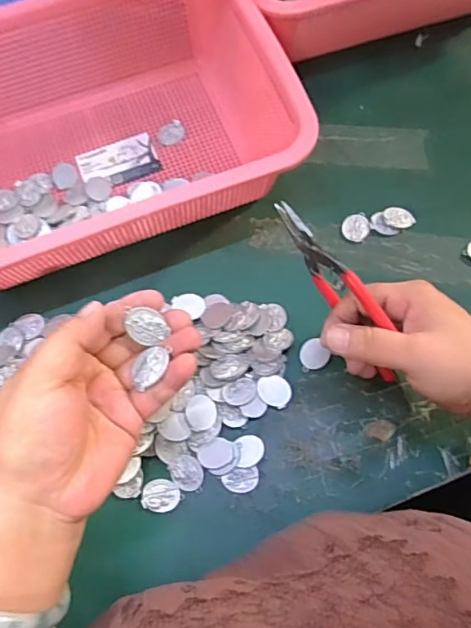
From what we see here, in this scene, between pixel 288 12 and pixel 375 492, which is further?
pixel 288 12

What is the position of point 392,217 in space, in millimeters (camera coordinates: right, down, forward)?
(129, -79, 413)

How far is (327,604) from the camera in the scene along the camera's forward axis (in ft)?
0.656

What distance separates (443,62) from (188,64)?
0.787 ft

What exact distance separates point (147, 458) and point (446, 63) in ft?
1.464

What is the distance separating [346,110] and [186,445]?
0.333 meters

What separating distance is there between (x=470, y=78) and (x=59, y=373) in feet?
1.488

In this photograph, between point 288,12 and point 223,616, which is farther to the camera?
point 288,12

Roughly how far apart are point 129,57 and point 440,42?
0.296 metres

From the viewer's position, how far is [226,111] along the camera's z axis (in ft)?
1.501

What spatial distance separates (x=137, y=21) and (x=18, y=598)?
1.462ft

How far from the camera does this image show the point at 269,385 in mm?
358

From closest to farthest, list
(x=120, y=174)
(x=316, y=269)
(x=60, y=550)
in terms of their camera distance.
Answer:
1. (x=60, y=550)
2. (x=316, y=269)
3. (x=120, y=174)

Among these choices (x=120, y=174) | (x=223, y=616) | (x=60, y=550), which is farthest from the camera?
(x=120, y=174)

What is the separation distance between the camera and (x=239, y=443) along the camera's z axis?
34.5 cm

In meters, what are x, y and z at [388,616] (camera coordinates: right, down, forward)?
(0.059, 0.118, 0.187)

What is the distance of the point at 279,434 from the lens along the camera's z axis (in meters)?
0.353

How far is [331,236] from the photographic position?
1.359 ft

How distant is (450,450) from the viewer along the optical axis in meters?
0.345

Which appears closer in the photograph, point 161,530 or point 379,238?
point 161,530

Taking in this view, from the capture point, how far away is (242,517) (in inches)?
13.05

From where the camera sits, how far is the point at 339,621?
0.190 m

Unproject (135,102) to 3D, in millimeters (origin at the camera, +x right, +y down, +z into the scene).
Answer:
(-91, -192, 465)
